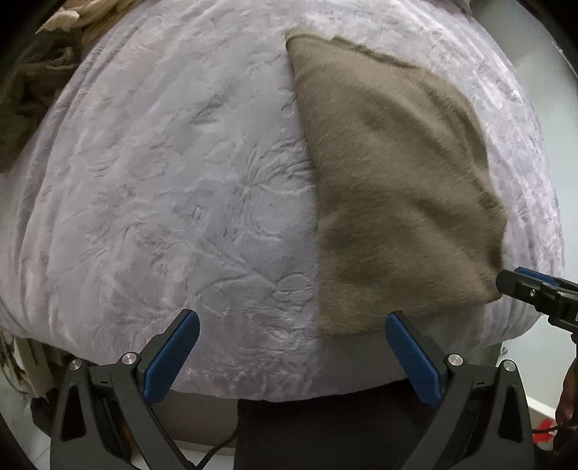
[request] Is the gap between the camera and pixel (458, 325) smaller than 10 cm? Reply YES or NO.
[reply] NO
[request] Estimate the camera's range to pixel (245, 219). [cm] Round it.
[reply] 16 cm
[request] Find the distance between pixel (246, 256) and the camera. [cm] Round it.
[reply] 16 cm
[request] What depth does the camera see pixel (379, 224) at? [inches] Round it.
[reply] 5 in
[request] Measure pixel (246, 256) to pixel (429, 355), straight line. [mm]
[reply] 133 mm
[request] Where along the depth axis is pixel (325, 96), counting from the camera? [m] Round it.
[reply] 0.14 m
